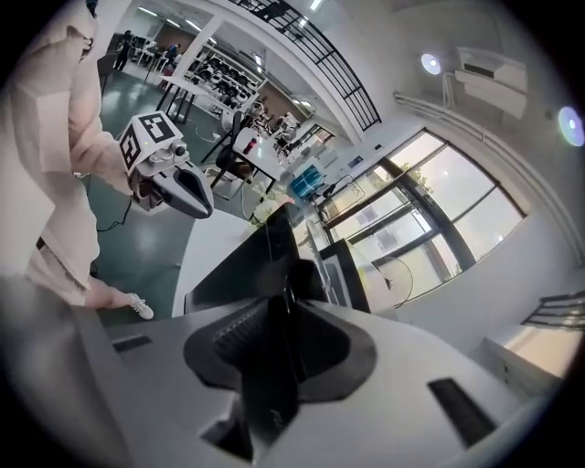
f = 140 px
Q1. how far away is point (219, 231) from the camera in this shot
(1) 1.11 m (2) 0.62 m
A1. 2

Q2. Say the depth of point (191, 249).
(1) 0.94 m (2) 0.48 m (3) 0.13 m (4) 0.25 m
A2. 2

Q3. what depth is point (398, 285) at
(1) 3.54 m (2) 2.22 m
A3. 2

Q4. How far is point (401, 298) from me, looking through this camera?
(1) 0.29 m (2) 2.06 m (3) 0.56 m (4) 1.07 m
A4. 2

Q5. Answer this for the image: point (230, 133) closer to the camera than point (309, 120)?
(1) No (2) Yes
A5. 2

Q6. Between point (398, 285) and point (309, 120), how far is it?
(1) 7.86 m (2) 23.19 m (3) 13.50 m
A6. 1

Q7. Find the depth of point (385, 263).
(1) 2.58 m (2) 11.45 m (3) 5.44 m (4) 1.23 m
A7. 1

